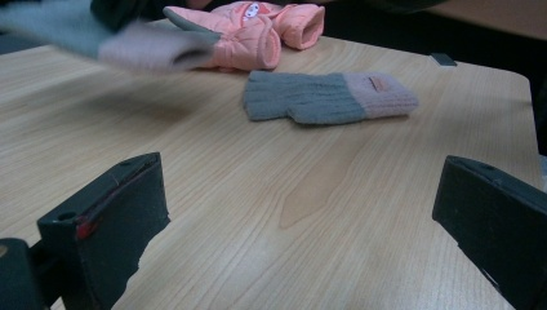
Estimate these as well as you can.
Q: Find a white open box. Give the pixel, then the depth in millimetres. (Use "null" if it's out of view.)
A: null
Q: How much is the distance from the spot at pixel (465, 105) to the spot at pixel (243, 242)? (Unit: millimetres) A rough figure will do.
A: 267 mm
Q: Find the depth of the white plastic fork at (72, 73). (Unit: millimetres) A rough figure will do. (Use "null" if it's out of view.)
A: null
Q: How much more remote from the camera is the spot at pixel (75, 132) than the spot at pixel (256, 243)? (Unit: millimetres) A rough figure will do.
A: 84 mm
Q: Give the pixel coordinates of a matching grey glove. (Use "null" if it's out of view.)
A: (323, 97)
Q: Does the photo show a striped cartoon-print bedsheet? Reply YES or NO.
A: NO
